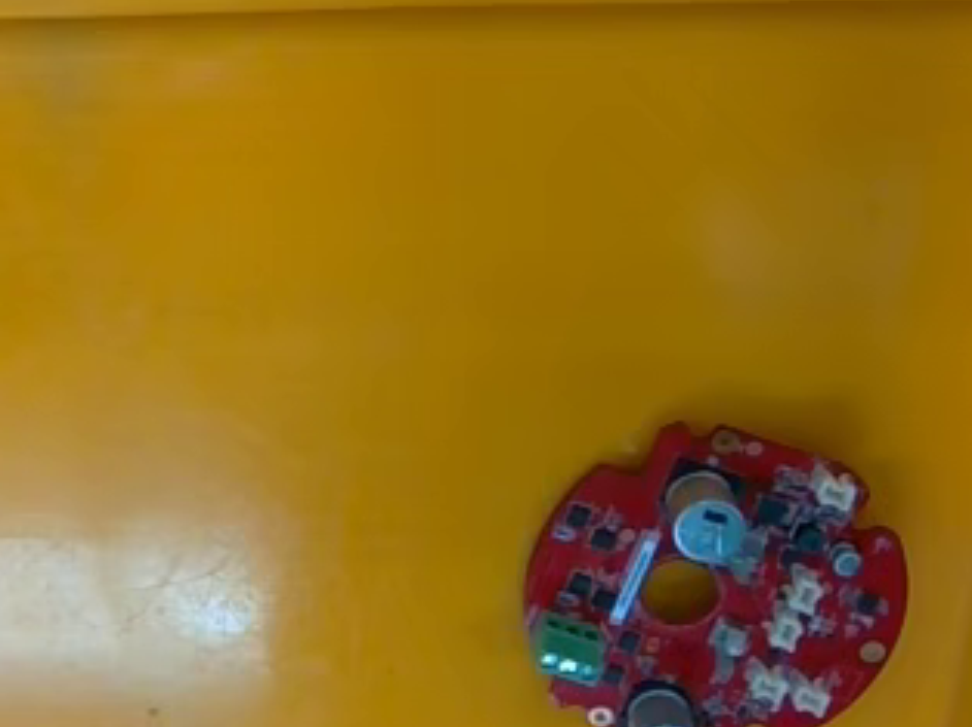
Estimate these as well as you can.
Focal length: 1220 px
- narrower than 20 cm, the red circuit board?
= Yes
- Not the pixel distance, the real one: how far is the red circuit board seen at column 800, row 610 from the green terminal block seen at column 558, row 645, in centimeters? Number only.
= 5.8
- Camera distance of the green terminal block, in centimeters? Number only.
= 30.0
